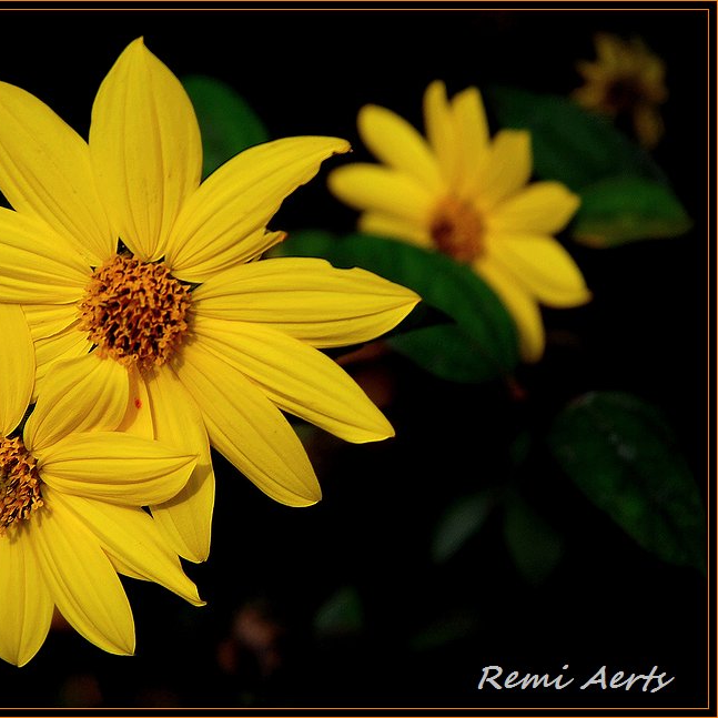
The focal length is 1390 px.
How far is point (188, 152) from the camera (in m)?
0.184
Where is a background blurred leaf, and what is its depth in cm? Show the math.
Position in the image: (440, 291)
Edges: (295, 233), (515, 364)
Apparent span = sqrt((515 - 295)^2 + (364 - 233)^2) = 256 px
Physical span: about 4.3 cm
Depth = focal length * physical span / apparent span = 1390 * 4.3 / 256 = 23.3 cm
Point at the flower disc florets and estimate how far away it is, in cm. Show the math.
Position in the image: (135, 312)
Edges: (102, 265), (169, 360)
Apparent span = sqrt((169 - 102)^2 + (360 - 265)^2) = 116 px
Physical span: about 1.6 cm
Depth = focal length * physical span / apparent span = 1390 * 1.6 / 116 = 19.2 cm
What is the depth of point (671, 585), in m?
0.275
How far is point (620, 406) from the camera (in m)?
0.248
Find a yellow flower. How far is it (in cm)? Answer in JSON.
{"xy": [157, 280], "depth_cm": 19.0}
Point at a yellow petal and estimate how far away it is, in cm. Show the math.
Position in the image: (305, 300)
Edges: (194, 291), (410, 309)
Apparent span = sqrt((410 - 194)^2 + (309 - 291)^2) = 217 px
Physical span: about 2.9 cm
Depth = focal length * physical span / apparent span = 1390 * 2.9 / 217 = 18.6 cm
